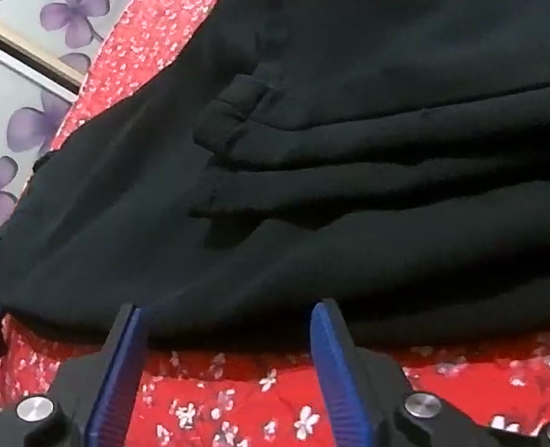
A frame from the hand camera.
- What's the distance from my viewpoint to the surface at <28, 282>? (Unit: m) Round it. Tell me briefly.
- Roughly 0.36 meters from the viewpoint.
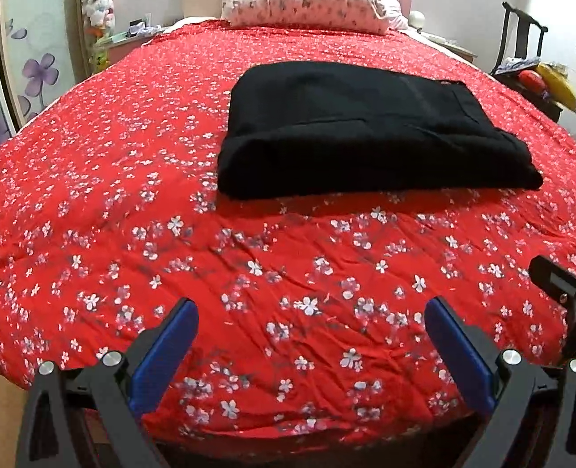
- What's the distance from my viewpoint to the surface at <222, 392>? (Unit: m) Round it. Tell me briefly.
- Roughly 0.11 meters from the viewpoint.
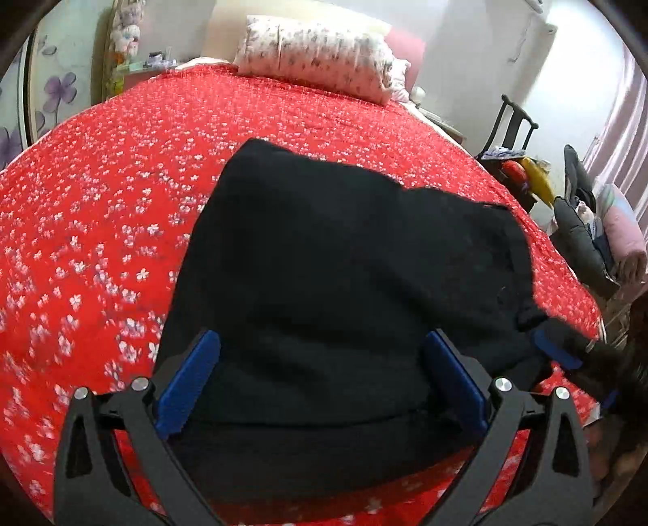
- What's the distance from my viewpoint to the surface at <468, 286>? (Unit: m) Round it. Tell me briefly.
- Roughly 0.15 meters from the viewpoint.
